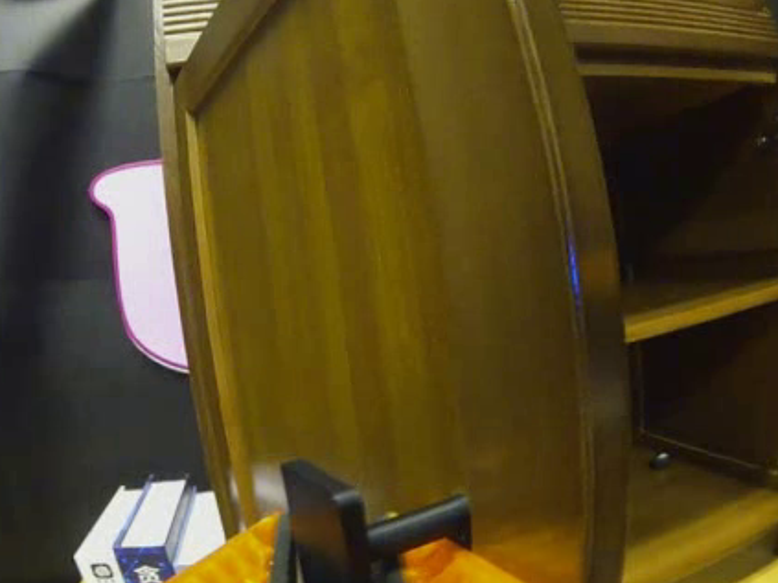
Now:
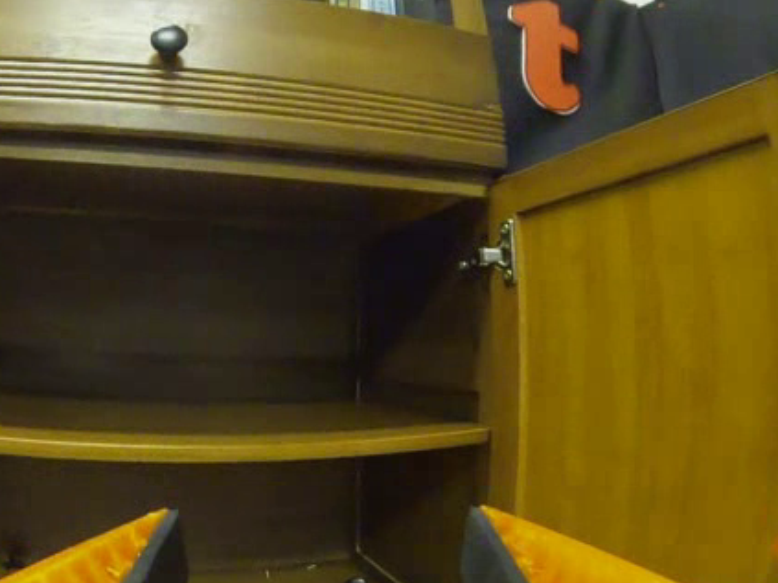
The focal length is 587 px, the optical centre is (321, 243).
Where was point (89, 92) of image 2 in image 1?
hidden
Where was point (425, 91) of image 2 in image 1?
[731, 2]
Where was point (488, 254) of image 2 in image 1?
out of view
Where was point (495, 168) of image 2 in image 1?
out of view
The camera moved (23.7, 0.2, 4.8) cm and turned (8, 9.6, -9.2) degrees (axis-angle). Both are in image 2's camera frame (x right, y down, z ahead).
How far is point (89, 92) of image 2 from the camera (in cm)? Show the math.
In image 1: hidden, so can't triangulate
Depth by eye ≈ 33.8 cm
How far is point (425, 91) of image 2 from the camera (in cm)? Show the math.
In image 1: (731, 2)
Lens distortion: too large to triangulate
Depth by eye ≈ 41.2 cm
